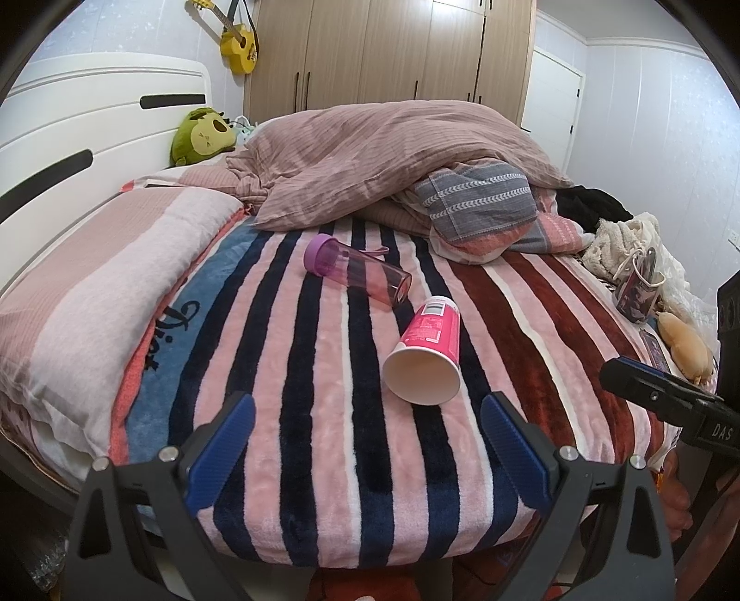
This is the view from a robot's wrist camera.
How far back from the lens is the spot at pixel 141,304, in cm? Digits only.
27.2
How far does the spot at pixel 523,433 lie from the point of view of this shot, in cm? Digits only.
7.7
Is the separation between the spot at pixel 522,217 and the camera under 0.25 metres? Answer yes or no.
No
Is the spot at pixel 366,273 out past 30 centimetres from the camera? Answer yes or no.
Yes
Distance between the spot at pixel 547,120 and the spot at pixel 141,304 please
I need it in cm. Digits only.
352.0
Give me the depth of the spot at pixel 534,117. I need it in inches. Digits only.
81.4
